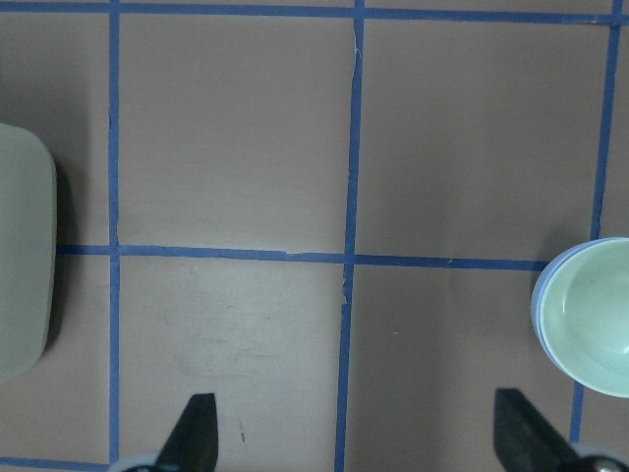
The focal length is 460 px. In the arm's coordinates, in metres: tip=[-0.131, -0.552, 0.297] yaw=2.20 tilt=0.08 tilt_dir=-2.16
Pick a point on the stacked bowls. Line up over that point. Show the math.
Stacked bowls: at (595, 329)
Spot straight below the gripper: (340, 282)
Offset right in the image ≈ 0.249 m
Offset up in the image ≈ -0.050 m
Image right, in the arm's axes = (cos(yaw), sin(yaw)) = (cos(2.20), sin(2.20)) = (-0.589, 0.808)
Image up, in the arm's axes = (-sin(yaw), cos(yaw)) = (-0.808, -0.589)
Move = offset right × image right + offset up × image up = 0.249 × (-0.589, 0.808) + (-0.050) × (-0.808, -0.589) = (-0.106, 0.231) m
New position = tip + move = (-0.131, -0.552) + (-0.106, 0.231) = (-0.237, -0.321) m
Length of the move = √((-0.106)² + 0.231²) = 0.254 m
Lined up before the move (within 0.02 m)? 0.254 ≥ 0.02, so no
